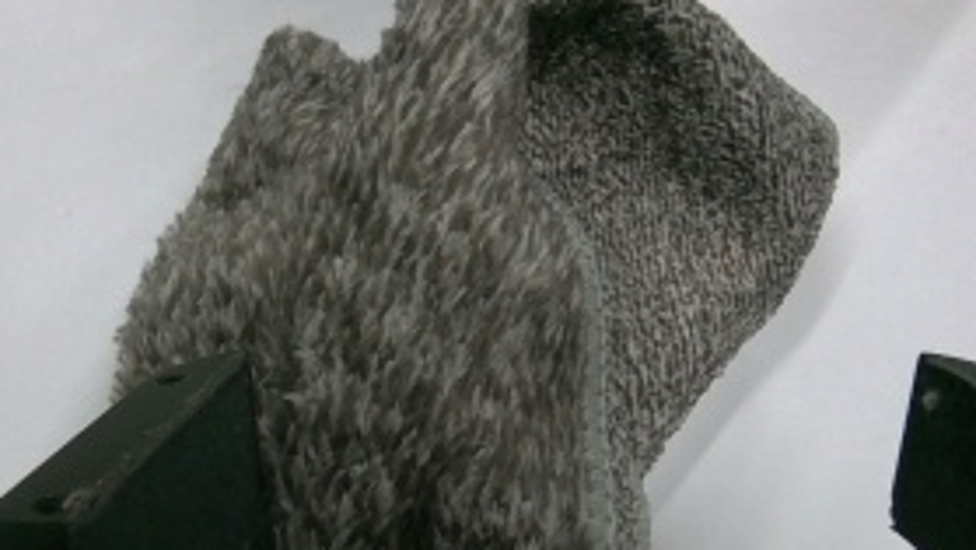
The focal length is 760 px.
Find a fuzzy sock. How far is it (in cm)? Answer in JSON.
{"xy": [470, 352], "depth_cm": 10.9}
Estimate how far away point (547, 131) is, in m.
0.179
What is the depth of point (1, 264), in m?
0.169
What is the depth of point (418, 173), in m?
0.107
